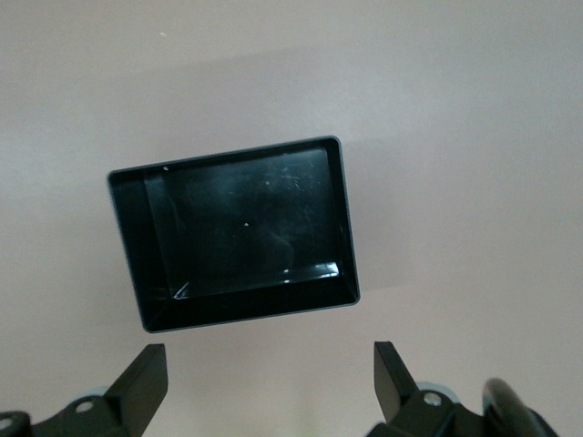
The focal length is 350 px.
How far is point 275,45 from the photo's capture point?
535 mm

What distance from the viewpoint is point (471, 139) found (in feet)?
1.83

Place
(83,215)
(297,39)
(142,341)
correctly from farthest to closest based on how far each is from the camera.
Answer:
(142,341)
(83,215)
(297,39)

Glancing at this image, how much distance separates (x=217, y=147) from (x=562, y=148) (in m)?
0.55

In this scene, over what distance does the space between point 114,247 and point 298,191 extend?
32.8 centimetres

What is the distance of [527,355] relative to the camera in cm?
62.2

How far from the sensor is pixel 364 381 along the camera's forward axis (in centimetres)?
63.6

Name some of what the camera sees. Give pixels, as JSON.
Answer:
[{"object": "box", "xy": [227, 156]}]

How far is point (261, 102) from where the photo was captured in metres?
0.55

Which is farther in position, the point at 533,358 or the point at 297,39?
the point at 533,358

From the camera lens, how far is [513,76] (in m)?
0.54

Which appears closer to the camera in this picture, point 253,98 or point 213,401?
point 253,98

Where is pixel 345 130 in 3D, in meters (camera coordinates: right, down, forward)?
(0.082, -0.141, 0.557)

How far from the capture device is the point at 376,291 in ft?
1.99

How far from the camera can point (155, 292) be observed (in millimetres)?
559

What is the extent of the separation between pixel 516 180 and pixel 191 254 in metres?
0.55

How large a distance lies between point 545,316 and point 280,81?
60.2cm

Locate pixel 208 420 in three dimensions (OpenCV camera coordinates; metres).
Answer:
(-0.160, 0.374, 0.653)
